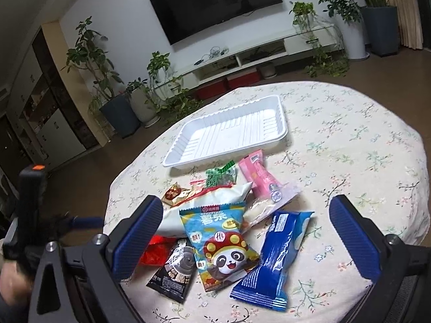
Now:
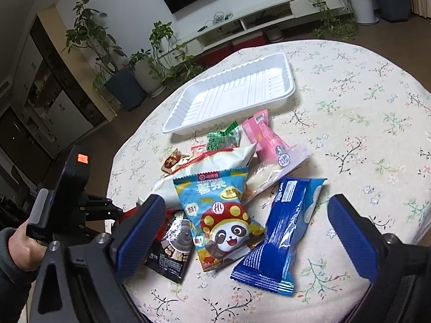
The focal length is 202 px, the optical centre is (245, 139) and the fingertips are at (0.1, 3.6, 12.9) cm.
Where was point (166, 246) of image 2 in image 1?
[169, 269]
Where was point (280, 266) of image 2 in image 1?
[274, 285]
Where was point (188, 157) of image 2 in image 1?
[188, 190]
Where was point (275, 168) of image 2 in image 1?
[269, 203]
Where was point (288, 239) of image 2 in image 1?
[280, 263]
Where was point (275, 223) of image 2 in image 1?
[269, 249]
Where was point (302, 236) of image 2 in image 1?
[293, 260]
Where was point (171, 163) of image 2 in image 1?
[172, 195]
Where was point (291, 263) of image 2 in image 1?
[284, 283]
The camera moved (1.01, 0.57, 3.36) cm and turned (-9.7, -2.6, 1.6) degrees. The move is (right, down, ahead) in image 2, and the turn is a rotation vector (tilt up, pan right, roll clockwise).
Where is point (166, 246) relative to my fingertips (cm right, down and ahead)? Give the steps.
Match in image 1: (169, 269)
Lens distortion: too large to triangulate
Estimated depth ≈ 20.1 cm
Right of the camera ≈ -9.4 cm
Down from the camera ≈ 12.7 cm
From the fingertips = (right, down, depth) − fingertips = (-9.4, 12.7, 20.1) − (0.1, 3.6, 12.9) = (-9.5, 9.1, 7.2) cm
Between the fingers? no
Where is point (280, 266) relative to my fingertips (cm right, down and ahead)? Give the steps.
Match in image 1: (274, 285)
Lens distortion: too large to triangulate
Estimated depth ≈ 14.3 cm
Right of the camera ≈ 2.9 cm
Down from the camera ≈ 10.6 cm
From the fingertips = (right, down, depth) − fingertips = (2.9, 10.6, 14.3) − (0.1, 3.6, 12.9) = (2.8, 7.0, 1.4) cm
Between the fingers? no
